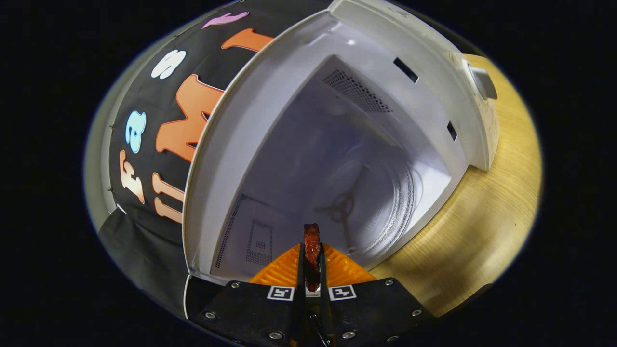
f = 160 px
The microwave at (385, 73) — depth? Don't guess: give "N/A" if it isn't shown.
2.5 inches.
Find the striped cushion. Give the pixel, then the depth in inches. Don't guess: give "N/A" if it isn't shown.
N/A
